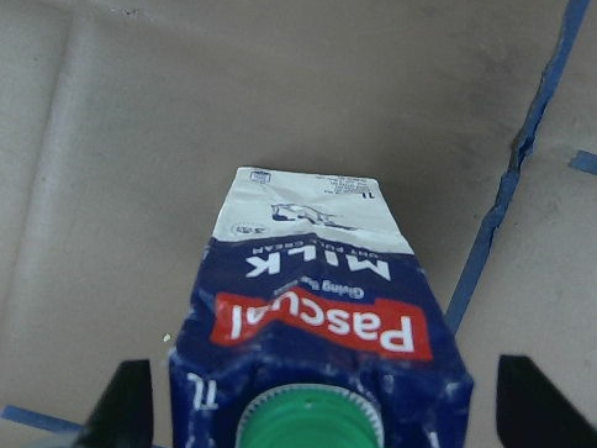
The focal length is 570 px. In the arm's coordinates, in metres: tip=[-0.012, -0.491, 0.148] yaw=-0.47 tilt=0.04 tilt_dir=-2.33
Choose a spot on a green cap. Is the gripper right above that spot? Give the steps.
Green cap: pixel (307, 423)
Spot straight below the gripper: (304, 229)
Offset right in the picture ≈ -0.005 m
Offset up in the picture ≈ 0.010 m (measured parallel to the ground, though from here the point appears below the landing spot)
Picture right, in the arm's axes = (cos(yaw), sin(yaw)) = (cos(-0.47), sin(-0.47)) = (0.892, -0.453)
Picture up, in the arm's axes = (-sin(yaw), cos(yaw)) = (0.453, 0.892)
Move = offset right × picture right + offset up × picture up = -0.005 × (0.892, -0.453) + 0.010 × (0.453, 0.892) = (0.000, 0.011) m
Goal = tip + move = (-0.012, -0.491) + (0.000, 0.011) = (-0.012, -0.480) m
Length of the move = √(0.000² + 0.011²) = 0.011 m
Lined up (within 0.02 m)? 0.011 < 0.02, so yes
